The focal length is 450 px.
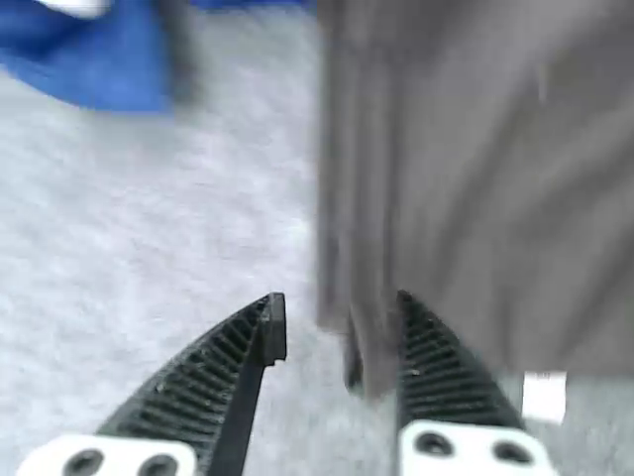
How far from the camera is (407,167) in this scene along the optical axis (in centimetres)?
16.5

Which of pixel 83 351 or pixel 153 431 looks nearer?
pixel 153 431

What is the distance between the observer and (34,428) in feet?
0.638

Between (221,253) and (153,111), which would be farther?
(221,253)

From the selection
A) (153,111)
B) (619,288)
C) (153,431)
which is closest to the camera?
(153,431)

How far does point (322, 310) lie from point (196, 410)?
9.4cm

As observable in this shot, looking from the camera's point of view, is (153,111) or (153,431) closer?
(153,431)

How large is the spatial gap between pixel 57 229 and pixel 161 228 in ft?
0.138

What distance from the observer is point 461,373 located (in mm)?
94

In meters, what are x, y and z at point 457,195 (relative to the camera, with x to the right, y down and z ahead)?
(0.055, -0.014, 0.166)

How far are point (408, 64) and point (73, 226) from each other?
0.141m

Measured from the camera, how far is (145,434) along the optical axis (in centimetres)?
8.0

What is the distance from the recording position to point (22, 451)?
7.72 inches

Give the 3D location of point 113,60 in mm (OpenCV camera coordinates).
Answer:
(-61, -54, 143)

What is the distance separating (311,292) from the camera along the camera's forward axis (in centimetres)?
17.6

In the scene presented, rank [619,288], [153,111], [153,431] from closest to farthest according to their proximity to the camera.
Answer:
1. [153,431]
2. [153,111]
3. [619,288]

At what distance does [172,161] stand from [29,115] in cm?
5.7

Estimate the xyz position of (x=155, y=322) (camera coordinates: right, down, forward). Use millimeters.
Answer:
(-61, 36, 183)

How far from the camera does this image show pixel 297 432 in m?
0.185

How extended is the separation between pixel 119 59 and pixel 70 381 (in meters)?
0.132

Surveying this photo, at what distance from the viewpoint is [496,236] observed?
0.552 ft

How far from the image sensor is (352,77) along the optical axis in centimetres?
16.1

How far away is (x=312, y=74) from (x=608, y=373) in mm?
160
